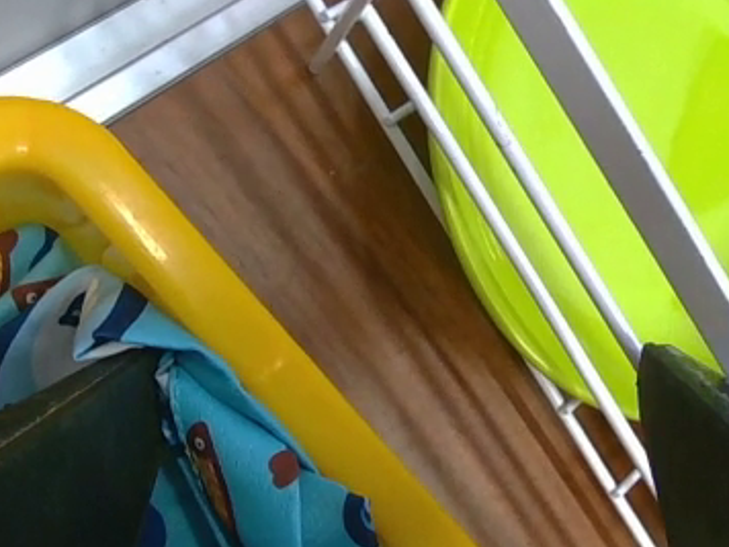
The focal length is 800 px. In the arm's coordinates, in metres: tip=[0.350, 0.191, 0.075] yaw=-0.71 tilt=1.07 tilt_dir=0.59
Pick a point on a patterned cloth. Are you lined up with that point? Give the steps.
Patterned cloth: at (252, 531)
Where the gripper would land if lowered vertically: (304, 362)
Offset right in the image ≈ -0.027 m
Offset up in the image ≈ -0.028 m
Image right, in the arm's axes = (cos(yaw), sin(yaw)) = (cos(-0.71), sin(-0.71)) = (0.758, -0.652)
Image up, in the arm's axes = (-sin(yaw), cos(yaw)) = (0.652, 0.758)
Move = offset right × image right + offset up × image up = -0.027 × (0.758, -0.652) + (-0.028) × (0.652, 0.758) = (-0.039, -0.004) m
New position = tip + move = (0.350, 0.191) + (-0.039, -0.004) = (0.311, 0.187) m
Length of the move = √((-0.039)² + (-0.004)²) = 0.039 m
Lined up (within 0.02 m)? 0.039 ≥ 0.02, so no
